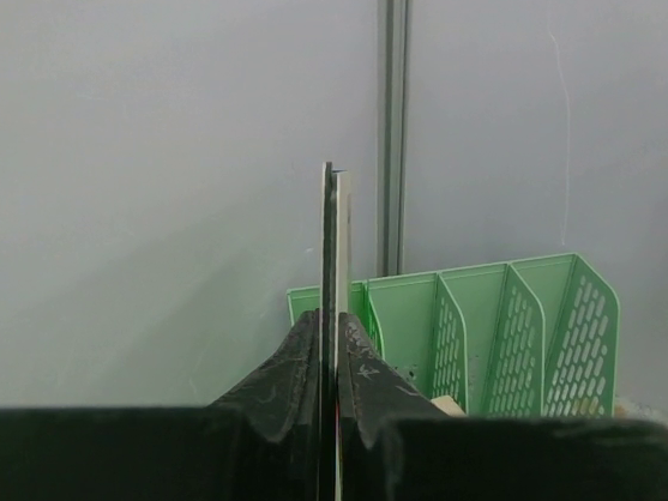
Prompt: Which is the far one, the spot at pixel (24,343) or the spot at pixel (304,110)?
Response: That's the spot at pixel (304,110).

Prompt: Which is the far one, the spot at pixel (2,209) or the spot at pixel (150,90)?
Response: That's the spot at pixel (150,90).

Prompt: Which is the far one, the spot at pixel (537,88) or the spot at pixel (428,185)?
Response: That's the spot at pixel (428,185).

